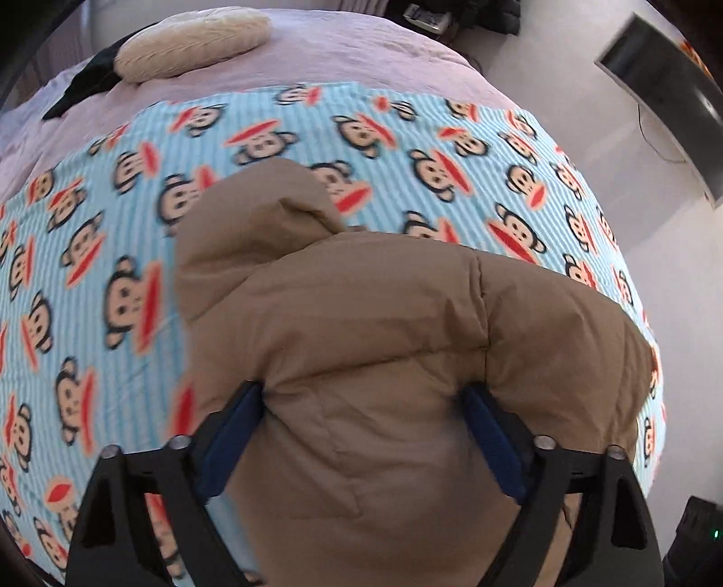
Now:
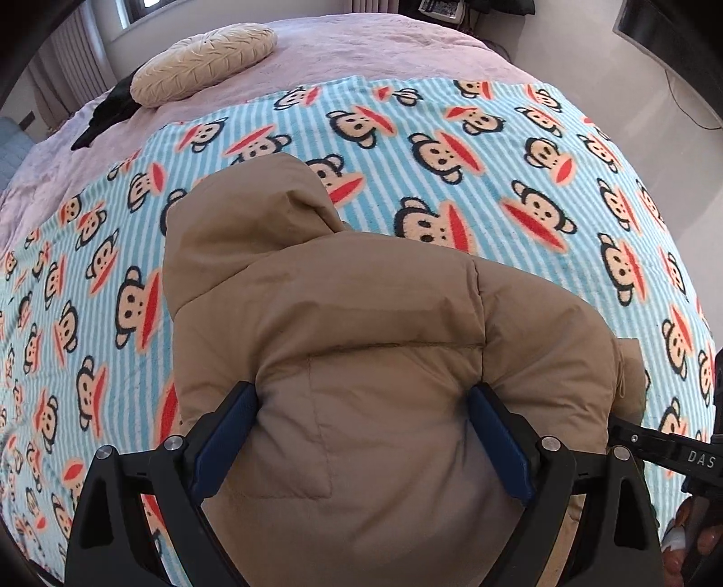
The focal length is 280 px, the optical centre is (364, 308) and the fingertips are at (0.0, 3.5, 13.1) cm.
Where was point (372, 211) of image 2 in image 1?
[379, 221]
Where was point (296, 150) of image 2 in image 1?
[304, 150]
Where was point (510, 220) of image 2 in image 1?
[494, 238]
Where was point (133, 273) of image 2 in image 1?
[126, 264]
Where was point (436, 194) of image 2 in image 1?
[433, 211]
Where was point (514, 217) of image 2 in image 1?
[497, 236]
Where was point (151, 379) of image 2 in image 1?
[157, 385]
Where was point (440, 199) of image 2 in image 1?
[437, 215]
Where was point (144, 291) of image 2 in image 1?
[141, 284]
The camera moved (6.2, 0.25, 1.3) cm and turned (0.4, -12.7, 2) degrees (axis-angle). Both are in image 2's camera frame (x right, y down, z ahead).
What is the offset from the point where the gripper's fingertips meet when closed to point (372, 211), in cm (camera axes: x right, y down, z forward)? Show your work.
Match in image 1: (379, 221)
Lens distortion: small
Without the rotation = (379, 221) rotated by (-0.4, 12.7, -2) degrees = (440, 218)
Disparity in x = 440 − 372 = 68 px
Pixels from centre = 440 − 364 = 76 px
Depth = (focal length × move right − pixels from centre × move ahead) ÷ disparity = (280 × 6.2 − 76 × 1.3) ÷ 68 = (1736 − 98.8) ÷ 68 = 1637.2 ÷ 68 = 24.1 cm
Right of the camera ≈ 0.7 cm
Down from the camera ≈ -8.7 cm
From the fingertips = (right, down, depth) − fingertips = (0.7, -8.7, 24.1) − (0.0, 3.5, 13.1) = (0.7, -12.2, 11.0) cm
Between the fingers? no
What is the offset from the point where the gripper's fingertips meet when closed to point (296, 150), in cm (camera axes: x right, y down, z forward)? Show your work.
Match in image 1: (304, 150)
Lens distortion: noticeable, but triangulation still works here
Without the rotation = (304, 150) rotated by (-0.4, 12.7, -2) degrees = (362, 157)
Disparity in x = 362 − 296 = 66 px
Pixels from centre = 362 − 364 = -2 px
Depth = (focal length × move right − pixels from centre × move ahead) ÷ disparity = (280 × 6.2 − (-2) × 1.3) ÷ 66 = (1736 − (-2.6)) ÷ 66 = 1738.6 ÷ 66 = 26.3 cm
Right of the camera ≈ -7.4 cm
Down from the camera ≈ -17.2 cm
From the fingertips = (right, down, depth) − fingertips = (-7.4, -17.2, 26.3) − (0.0, 3.5, 13.1) = (-7.4, -20.7, 13.2) cm
Between the fingers? no
